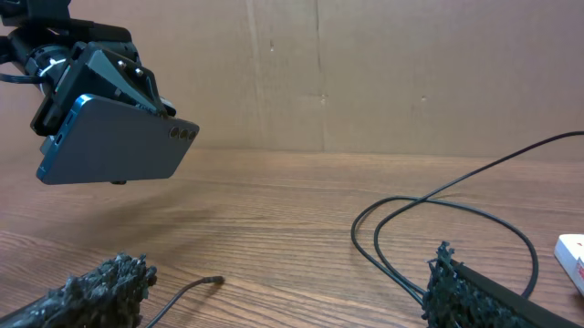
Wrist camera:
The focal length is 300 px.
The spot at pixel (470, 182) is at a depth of 48 centimeters.
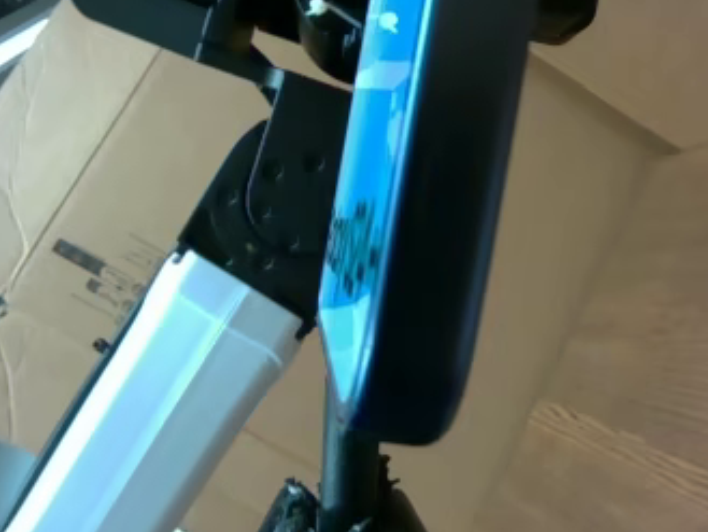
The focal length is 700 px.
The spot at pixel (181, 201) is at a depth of 92 centimeters.
